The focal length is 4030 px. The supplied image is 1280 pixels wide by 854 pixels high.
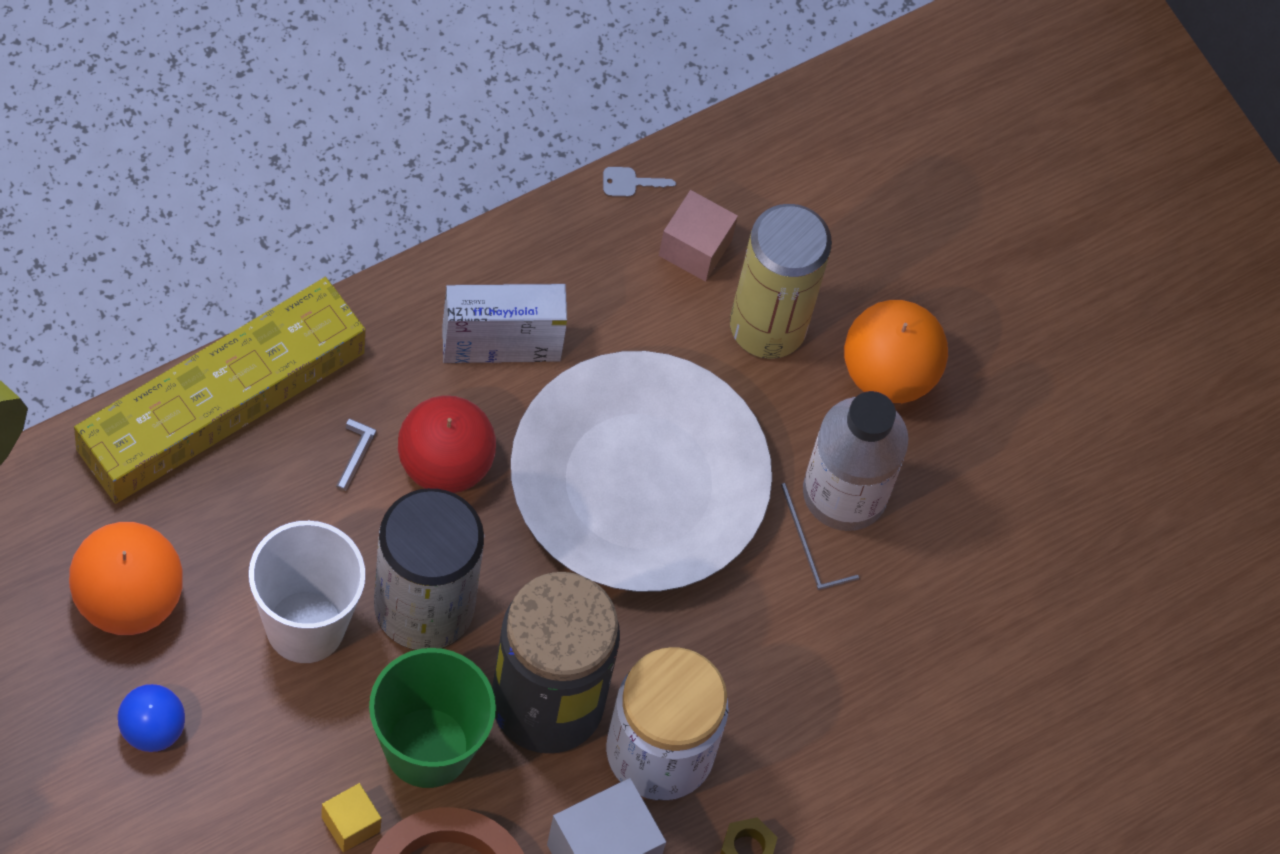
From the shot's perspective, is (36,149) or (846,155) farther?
(36,149)

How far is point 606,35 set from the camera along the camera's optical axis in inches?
140.90

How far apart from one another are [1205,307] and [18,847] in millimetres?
886

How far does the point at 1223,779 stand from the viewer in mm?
2633

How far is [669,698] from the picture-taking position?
2509mm

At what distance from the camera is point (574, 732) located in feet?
8.418

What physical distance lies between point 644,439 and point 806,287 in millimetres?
157

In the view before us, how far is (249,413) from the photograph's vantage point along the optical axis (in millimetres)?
2660

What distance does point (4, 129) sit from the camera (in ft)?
11.442

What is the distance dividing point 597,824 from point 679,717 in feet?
0.284

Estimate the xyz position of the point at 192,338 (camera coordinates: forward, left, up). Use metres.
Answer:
(3.422, 0.380, 0.075)

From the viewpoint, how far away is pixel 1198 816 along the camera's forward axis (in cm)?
262.1

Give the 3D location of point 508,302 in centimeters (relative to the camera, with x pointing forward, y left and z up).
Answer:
(265.4, 8.7, 8.2)

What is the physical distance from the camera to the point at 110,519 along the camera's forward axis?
2638 millimetres

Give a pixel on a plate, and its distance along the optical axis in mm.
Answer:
[641,471], 2682 mm

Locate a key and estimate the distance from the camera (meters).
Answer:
(628, 182), 2.771 meters

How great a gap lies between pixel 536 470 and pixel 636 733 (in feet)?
0.765

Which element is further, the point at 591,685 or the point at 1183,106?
the point at 1183,106

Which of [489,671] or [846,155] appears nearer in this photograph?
[489,671]
